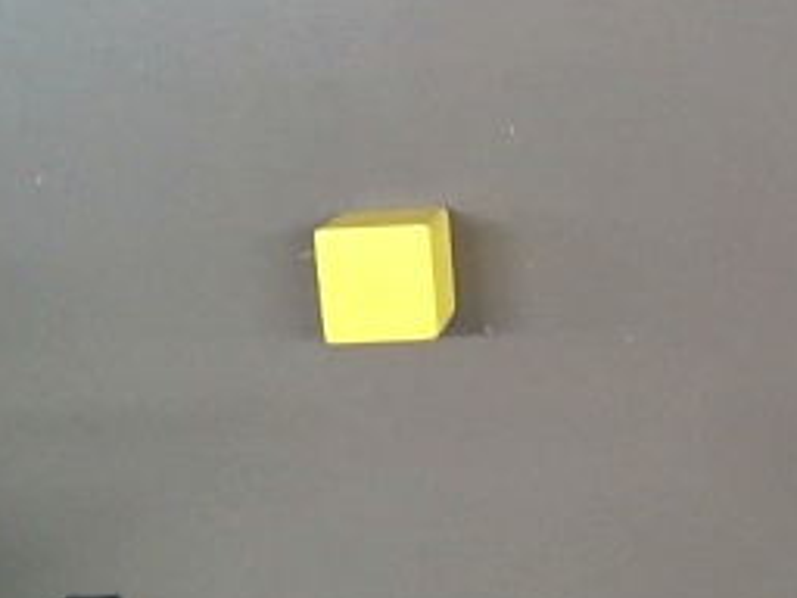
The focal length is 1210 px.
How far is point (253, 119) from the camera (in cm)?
55.0
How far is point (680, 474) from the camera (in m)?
0.561
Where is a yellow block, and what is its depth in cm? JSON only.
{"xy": [381, 256], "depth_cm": 49.9}
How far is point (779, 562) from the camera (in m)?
0.563
